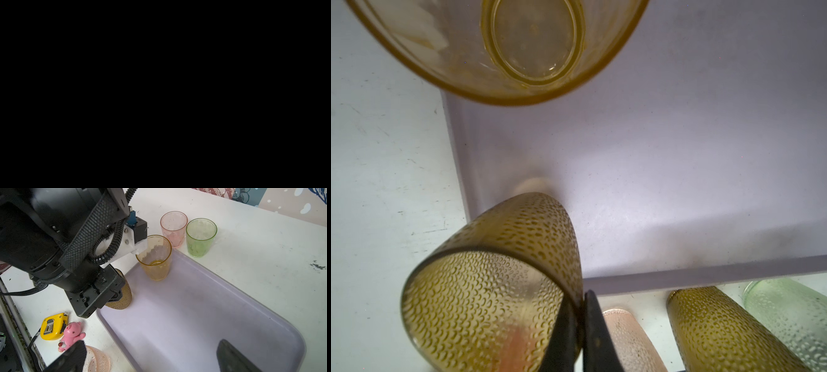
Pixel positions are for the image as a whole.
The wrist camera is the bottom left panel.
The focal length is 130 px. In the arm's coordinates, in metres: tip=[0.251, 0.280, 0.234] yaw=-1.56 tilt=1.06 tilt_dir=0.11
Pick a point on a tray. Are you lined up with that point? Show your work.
Tray: at (199, 317)
Where the gripper would land, going straight down: (168, 357)
Offset right in the picture ≈ 0.075 m
Offset up in the picture ≈ 0.072 m
Picture right, in the arm's axes = (cos(yaw), sin(yaw)) = (cos(-1.56), sin(-1.56)) = (0.011, -1.000)
Picture up, in the arm's axes = (-sin(yaw), cos(yaw)) = (1.000, 0.011)
Move = offset right × picture right + offset up × picture up = 0.075 × (0.011, -1.000) + 0.072 × (1.000, 0.011) = (0.073, -0.074) m
New position = tip + move = (0.251, 0.280) + (0.073, -0.074) = (0.324, 0.206) m
Length of the move = √(0.073² + (-0.074)²) = 0.104 m
Lined up (within 0.02 m)? 0.104 ≥ 0.02, so no
